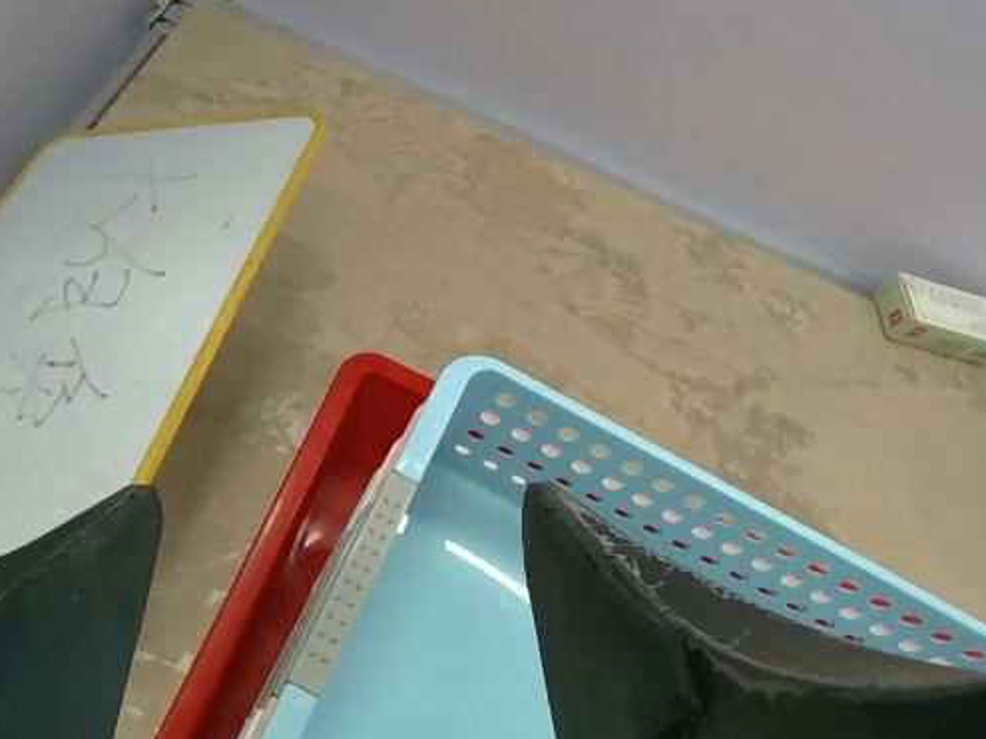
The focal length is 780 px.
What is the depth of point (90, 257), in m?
0.40
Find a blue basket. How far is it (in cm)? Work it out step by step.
Pixel: (494, 425)
Opposite edges: (424, 408), (943, 601)
Apparent size = √((943 - 424)² + (601 - 408)²) = 554 px
Physical size ≈ 21.8 cm
Depth = focal length × physical size / apparent size = 780 × 21.8 / 554 = 30.7 cm
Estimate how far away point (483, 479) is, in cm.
36.5
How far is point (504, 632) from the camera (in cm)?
36.9
